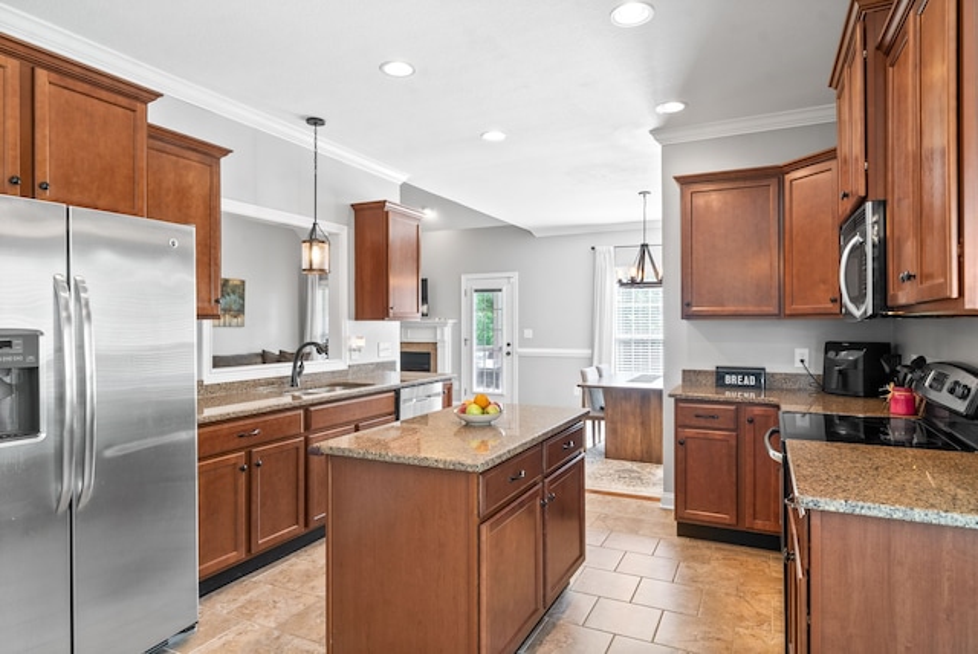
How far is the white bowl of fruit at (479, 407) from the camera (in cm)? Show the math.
Endpoints: (455, 410), (503, 410)
Real size: about 20.0 cm
Apparent size = 503 - 455 = 48 px
Focal length: about 600 px
Distance from the camera = focal length * real size / apparent size = 600 * 20.0 / 48 = 250.0 cm
